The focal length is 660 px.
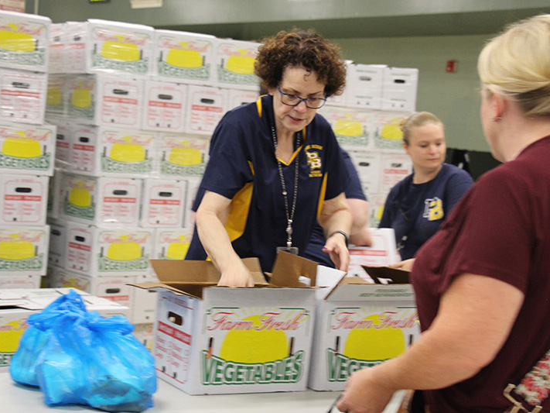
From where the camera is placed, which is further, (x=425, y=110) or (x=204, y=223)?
(x=425, y=110)

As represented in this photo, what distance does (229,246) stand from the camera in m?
1.88

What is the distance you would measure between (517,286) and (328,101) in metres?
4.33

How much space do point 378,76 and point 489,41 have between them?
4.28 metres

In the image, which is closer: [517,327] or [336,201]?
[517,327]

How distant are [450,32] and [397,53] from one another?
86 centimetres

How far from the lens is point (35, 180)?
14.9ft

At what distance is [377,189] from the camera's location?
5.51 meters

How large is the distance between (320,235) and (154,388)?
161 centimetres

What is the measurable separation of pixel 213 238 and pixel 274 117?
53 centimetres

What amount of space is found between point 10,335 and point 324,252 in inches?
54.9

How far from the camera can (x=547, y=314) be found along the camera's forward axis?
111cm

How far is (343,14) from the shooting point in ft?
26.0

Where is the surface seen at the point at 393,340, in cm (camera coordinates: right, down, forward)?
(34, 39, 193)

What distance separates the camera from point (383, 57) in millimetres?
9108

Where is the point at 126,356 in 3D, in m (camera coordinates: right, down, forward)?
(-0.35, 0.35, 1.56)

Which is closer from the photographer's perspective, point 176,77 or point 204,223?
point 204,223

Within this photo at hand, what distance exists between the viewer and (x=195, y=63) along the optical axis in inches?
188

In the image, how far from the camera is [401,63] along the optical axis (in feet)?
29.1

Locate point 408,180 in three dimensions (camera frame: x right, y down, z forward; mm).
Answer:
(724, -139, 3630)

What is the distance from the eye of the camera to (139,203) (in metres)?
4.72

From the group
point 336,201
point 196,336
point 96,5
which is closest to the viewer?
point 196,336

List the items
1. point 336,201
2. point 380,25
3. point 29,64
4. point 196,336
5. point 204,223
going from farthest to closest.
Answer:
point 380,25 > point 29,64 > point 336,201 > point 204,223 > point 196,336
